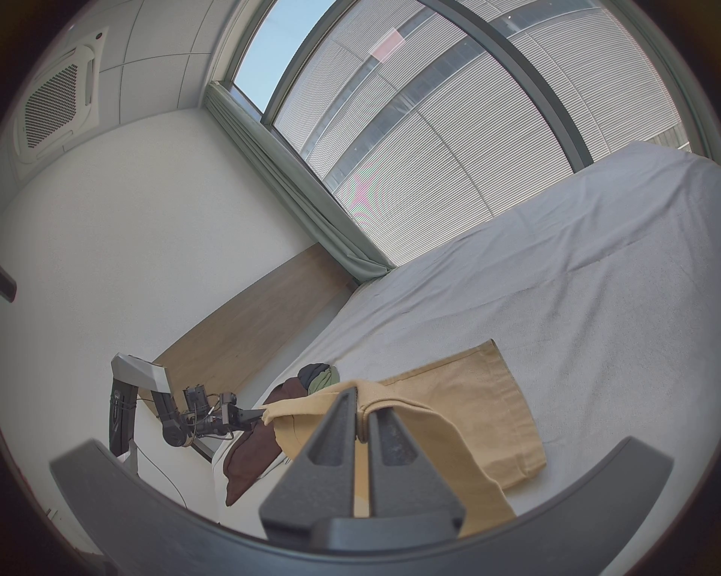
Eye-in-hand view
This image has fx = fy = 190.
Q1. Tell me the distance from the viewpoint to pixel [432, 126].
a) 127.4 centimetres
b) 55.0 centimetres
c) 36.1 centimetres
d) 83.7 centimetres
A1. d

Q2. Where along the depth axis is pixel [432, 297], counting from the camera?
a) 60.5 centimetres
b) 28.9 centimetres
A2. a

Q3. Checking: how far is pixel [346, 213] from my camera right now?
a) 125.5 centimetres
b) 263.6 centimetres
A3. a

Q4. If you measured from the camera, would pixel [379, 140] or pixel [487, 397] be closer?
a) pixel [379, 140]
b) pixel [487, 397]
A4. b

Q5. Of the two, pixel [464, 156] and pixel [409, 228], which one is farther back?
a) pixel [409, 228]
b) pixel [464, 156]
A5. a

